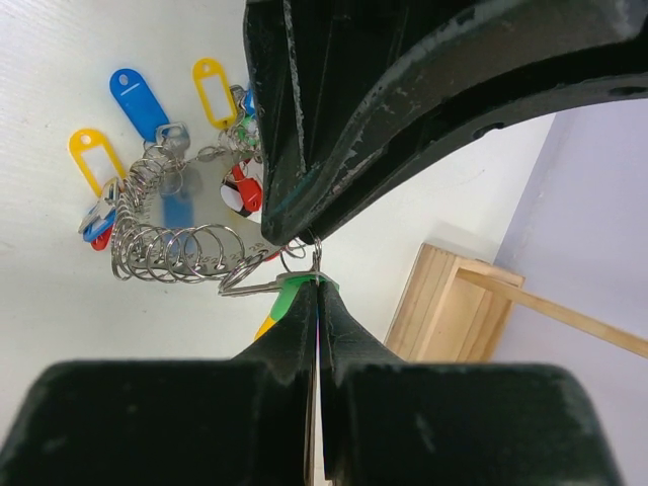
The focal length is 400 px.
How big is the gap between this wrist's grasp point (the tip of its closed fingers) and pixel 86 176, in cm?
18.6

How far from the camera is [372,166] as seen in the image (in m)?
0.121

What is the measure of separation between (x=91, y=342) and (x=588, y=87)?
1.029 ft

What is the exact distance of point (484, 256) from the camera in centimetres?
62.3

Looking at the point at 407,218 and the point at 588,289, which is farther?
the point at 588,289

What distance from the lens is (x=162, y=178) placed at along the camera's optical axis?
270mm

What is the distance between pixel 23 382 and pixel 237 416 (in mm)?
308

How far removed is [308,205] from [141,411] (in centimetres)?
9.5

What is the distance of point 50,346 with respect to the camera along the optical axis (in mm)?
263

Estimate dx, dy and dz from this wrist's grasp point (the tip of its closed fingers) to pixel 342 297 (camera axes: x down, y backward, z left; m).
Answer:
(0.041, -0.288, -0.023)

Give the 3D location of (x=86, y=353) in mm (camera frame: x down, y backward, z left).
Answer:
(78, -279, 169)

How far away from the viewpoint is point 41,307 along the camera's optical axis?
252mm

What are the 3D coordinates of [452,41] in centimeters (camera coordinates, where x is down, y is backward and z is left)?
(-3.4, -6.5, -2.1)

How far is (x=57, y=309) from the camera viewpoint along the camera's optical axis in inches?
10.19

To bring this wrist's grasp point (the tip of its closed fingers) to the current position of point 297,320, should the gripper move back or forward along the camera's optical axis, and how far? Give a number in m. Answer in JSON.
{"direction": "back", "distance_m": 0.047}

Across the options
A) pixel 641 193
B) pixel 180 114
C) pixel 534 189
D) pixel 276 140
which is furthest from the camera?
pixel 534 189

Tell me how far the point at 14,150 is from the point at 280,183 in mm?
185

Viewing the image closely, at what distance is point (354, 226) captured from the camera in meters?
0.414

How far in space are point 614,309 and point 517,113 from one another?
23.26 inches

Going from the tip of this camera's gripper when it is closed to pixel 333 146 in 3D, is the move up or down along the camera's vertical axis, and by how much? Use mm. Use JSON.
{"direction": "up", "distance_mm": 44}

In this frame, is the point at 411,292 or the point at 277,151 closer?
the point at 277,151

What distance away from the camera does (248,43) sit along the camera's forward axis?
12.1 cm

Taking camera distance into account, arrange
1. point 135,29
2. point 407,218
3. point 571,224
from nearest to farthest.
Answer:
point 135,29 < point 407,218 < point 571,224

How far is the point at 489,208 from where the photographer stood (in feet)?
1.925

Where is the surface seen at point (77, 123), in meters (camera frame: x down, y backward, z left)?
(-0.073, -0.235, 0.148)
